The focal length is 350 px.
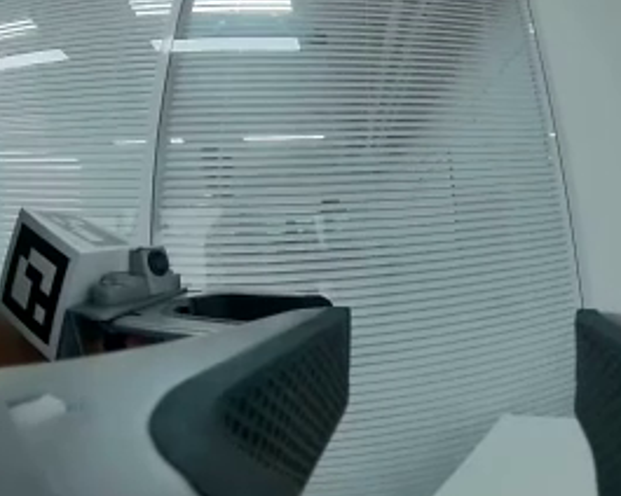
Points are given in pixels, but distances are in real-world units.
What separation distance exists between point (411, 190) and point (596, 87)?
0.726m

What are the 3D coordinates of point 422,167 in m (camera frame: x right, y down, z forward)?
(0.290, -0.207, 0.897)

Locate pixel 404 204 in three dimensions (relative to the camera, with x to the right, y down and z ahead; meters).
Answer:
(0.236, -0.106, 0.904)

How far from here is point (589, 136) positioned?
2.643 feet

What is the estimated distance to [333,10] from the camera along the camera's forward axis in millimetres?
925

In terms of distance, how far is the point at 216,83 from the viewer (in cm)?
96.8

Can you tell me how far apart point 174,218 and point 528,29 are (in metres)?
1.210

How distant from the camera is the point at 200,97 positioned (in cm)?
97.3

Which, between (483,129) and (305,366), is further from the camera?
(483,129)

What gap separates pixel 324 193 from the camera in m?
0.930

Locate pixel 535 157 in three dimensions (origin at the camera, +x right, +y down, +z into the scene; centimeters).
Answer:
(63.3, -23.4, 85.3)

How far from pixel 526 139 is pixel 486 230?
12.04 inches

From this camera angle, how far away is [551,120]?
830mm

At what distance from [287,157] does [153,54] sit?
522mm

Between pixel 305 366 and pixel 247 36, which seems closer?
pixel 305 366

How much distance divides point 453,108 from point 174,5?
3.003 feet

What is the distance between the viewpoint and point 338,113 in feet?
3.032

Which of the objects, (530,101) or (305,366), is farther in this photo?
(530,101)

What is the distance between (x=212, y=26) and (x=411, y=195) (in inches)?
30.46

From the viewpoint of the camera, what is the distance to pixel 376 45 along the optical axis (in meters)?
0.911

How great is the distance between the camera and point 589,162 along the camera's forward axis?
31.88 inches
